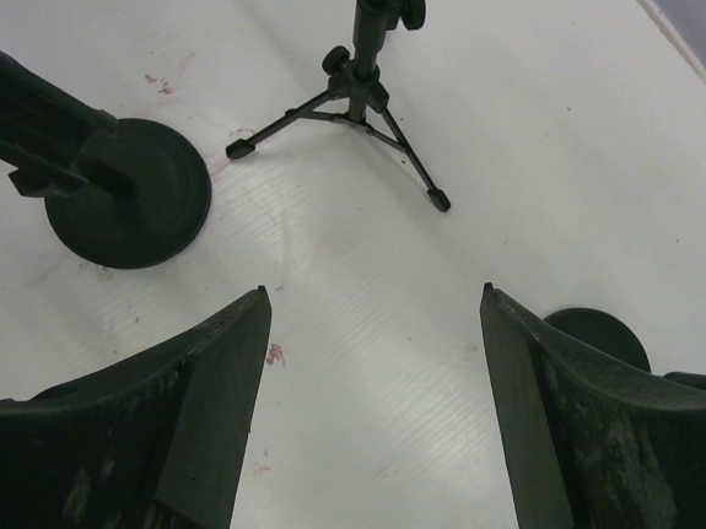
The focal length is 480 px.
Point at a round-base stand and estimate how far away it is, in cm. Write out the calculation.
Location: (139, 233)
Edges: (89, 259), (181, 136)
Size in the image = sqrt((181 - 89)**2 + (259 - 136)**2) = 154 px
Real size ~ 11.3 cm
Depth = focal length * real size / size in the image = 480 * 11.3 / 154 = 35.2 cm
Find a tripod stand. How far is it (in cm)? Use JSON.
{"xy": [382, 6], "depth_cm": 24.7}
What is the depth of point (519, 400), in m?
0.10
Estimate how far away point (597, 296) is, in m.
0.41
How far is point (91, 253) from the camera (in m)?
0.35
